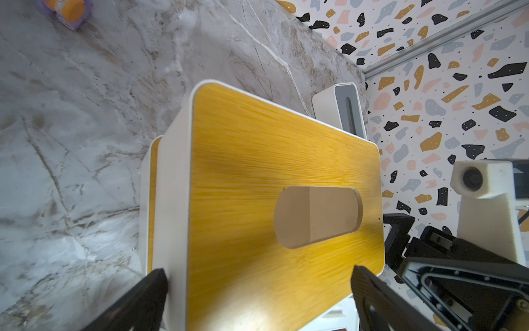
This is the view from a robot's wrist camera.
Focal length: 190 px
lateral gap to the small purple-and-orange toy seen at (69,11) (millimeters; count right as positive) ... -179
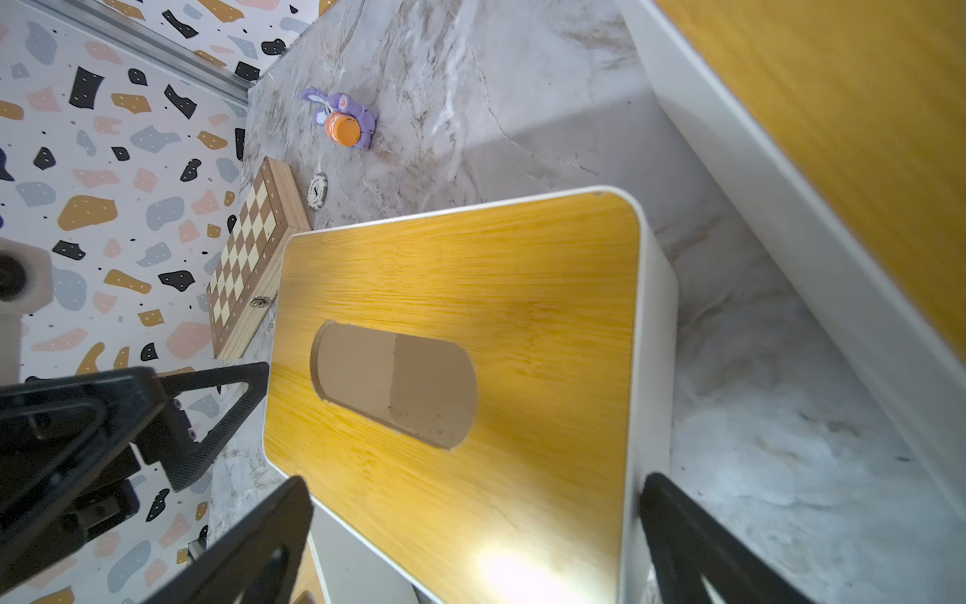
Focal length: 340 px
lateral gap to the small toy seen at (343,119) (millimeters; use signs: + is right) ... -123
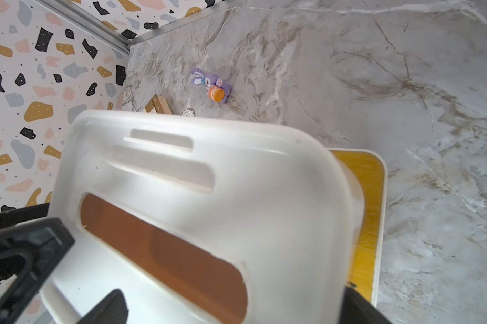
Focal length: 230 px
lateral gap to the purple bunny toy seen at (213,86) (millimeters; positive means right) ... -39
